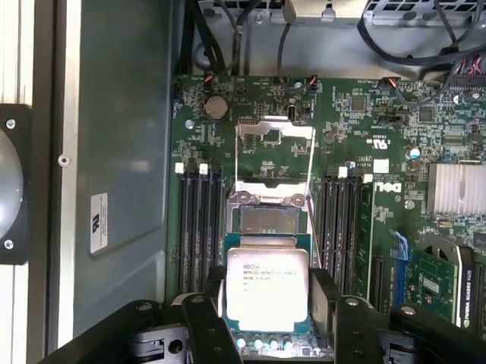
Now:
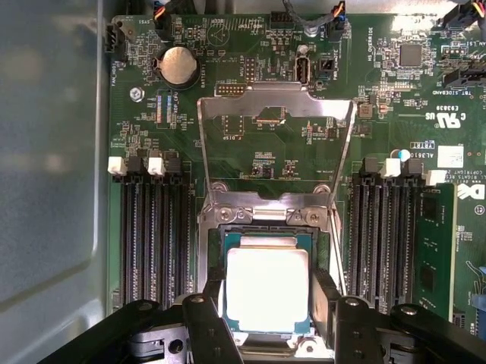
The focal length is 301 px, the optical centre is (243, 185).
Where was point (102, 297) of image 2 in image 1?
[165, 250]
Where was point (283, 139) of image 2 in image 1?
[279, 153]
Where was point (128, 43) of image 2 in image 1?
[184, 92]
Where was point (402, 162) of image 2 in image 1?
[349, 169]
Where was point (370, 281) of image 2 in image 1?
[331, 241]
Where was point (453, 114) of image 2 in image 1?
[383, 140]
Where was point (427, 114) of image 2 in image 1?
[367, 140]
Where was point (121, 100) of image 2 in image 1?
[179, 127]
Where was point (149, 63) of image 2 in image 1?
[197, 104]
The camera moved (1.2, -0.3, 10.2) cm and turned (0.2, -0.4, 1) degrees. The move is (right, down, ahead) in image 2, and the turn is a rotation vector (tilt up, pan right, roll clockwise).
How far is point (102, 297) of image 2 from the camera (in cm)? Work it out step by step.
Same point in image 1: (165, 250)
Lens distortion: small
With the camera's turn undone = (165, 250) rotated by (-0.2, 0.4, -1) degrees = (168, 252)
Parallax in x = 168 - 102 = 66 px
Pixels from centre = 168 - 243 = -75 px
Depth = (focal length * move right - pixels from centre * move ahead) / parallax = (301 * 1.2 - (-75) * 10.2) / 66 = (361.2 - (-765)) / 66 = 1126.2 / 66 = 17.1 cm
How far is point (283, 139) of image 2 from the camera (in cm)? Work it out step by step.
Same point in image 1: (279, 153)
Lens distortion: small
With the camera's turn undone = (279, 153) rotated by (-0.2, 0.4, -1) degrees = (281, 153)
Parallax in y = 153 - 139 = 14 px
Pixels from centre = 153 - 185 = -32 px
Depth = (focal length * move down - pixels from centre * move ahead) / parallax = (301 * (-0.3) - (-32) * 10.2) / 14 = (-90.3 - (-326.4)) / 14 = 236.1 / 14 = 16.9 cm
